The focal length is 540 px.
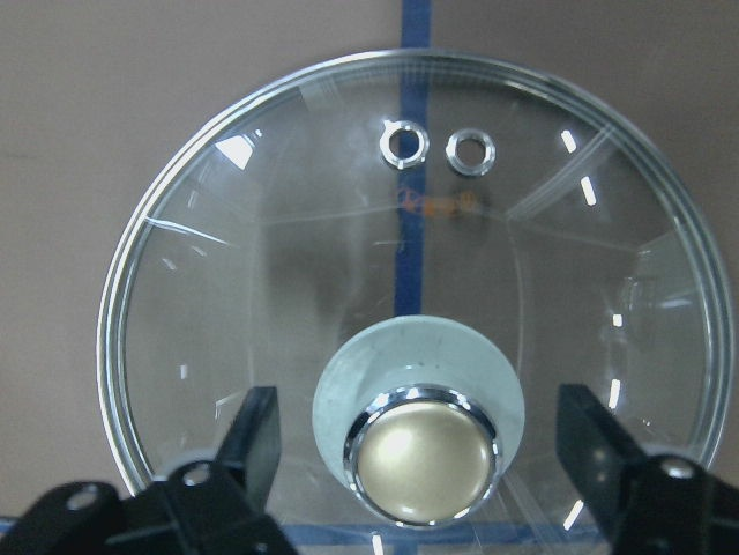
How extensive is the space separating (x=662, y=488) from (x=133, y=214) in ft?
0.60

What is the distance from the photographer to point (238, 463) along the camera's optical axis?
0.11m

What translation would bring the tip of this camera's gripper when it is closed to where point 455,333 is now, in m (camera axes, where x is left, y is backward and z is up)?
(-0.012, -0.006, 0.021)

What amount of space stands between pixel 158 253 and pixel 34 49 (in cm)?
8.1

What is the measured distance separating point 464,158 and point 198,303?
0.11 metres

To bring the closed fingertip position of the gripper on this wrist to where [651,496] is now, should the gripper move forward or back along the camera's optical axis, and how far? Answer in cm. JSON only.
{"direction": "back", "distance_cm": 7.1}

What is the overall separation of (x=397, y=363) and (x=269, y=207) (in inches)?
3.11

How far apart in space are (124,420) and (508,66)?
19.5 centimetres

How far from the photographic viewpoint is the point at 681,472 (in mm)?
98

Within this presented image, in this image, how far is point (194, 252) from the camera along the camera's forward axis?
0.655 ft

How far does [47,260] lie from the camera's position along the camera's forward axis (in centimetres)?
20.0

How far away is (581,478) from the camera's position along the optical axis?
129 mm

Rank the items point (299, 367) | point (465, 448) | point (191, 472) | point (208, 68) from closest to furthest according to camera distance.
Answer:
point (191, 472)
point (465, 448)
point (208, 68)
point (299, 367)

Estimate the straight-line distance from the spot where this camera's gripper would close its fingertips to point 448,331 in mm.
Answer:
24

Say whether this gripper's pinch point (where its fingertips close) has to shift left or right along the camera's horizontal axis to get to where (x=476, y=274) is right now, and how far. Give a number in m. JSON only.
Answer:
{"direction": "right", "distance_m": 0.025}

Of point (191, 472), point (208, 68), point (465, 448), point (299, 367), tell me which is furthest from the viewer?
point (299, 367)

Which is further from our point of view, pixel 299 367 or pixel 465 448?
pixel 299 367

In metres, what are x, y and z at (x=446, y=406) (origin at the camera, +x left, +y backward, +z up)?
(-0.017, -0.141, -0.034)

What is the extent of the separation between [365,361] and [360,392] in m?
0.01

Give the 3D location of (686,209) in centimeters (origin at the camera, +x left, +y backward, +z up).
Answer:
(-11.2, -19.6, 2.4)

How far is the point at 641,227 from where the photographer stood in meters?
0.20

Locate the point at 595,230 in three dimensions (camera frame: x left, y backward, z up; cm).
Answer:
(-7.9, -19.8, 1.7)

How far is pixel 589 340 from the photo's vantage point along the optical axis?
0.21 meters

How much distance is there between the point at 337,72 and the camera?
0.610ft

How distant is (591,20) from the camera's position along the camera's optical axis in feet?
0.60

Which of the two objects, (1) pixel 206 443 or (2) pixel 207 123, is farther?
(1) pixel 206 443

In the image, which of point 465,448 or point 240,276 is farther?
point 240,276
